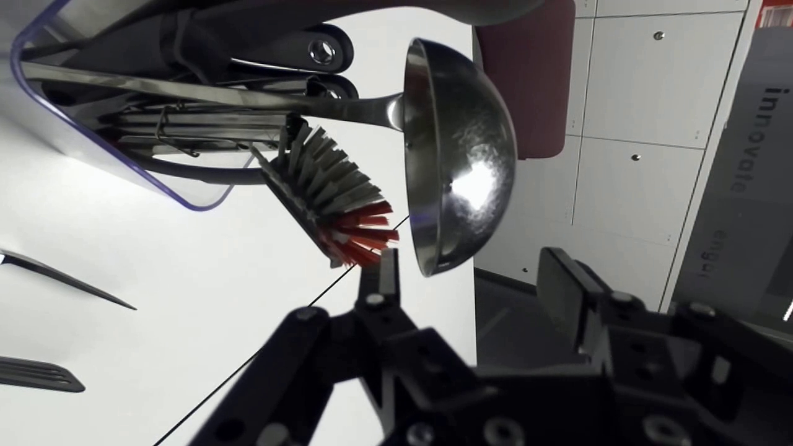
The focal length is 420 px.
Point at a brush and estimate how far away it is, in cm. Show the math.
Location: (331, 199)
Opposite edges: (295, 219), (359, 169)
Size in the image = sqrt((359 - 295)^2 + (219 - 169)^2) = 81 px
True size: about 3.8 cm
Distance from the camera = focal length * true size / size in the image = 420 * 3.8 / 81 = 19.7 cm
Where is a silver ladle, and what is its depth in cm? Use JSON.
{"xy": [450, 115], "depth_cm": 12.9}
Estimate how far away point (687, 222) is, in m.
1.466
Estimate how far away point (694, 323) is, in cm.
11.0
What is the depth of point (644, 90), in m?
1.324
